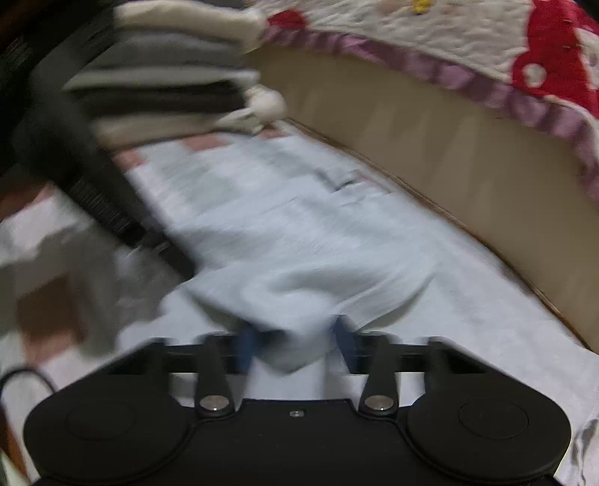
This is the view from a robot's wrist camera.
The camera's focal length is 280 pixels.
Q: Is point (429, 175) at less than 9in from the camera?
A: no
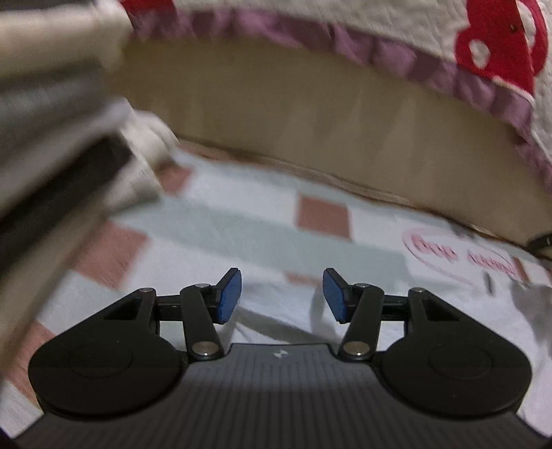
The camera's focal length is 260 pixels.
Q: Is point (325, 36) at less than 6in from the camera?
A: no
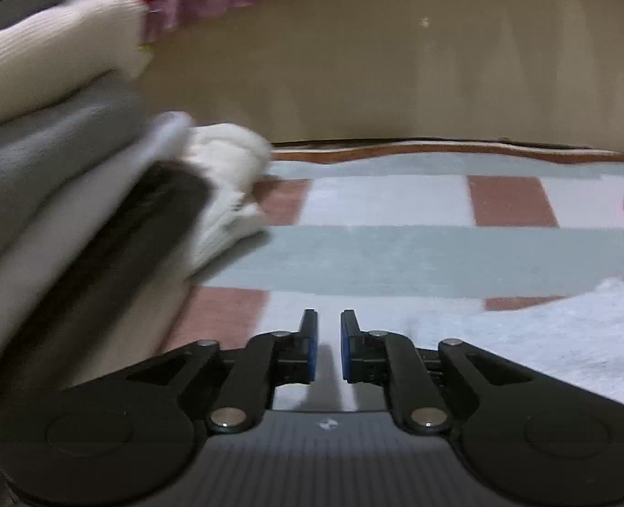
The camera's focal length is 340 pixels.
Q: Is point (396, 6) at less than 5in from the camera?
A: no
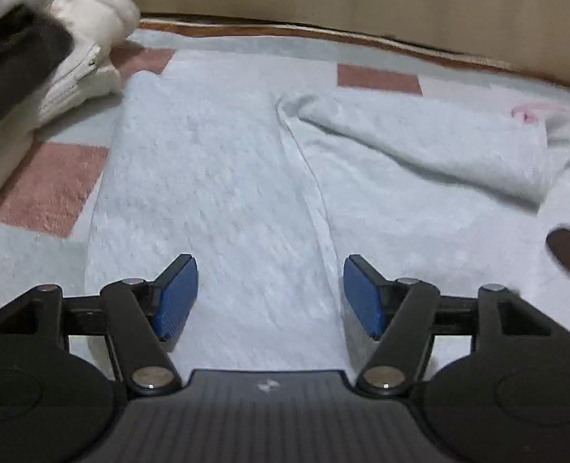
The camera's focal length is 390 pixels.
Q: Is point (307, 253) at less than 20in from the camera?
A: yes
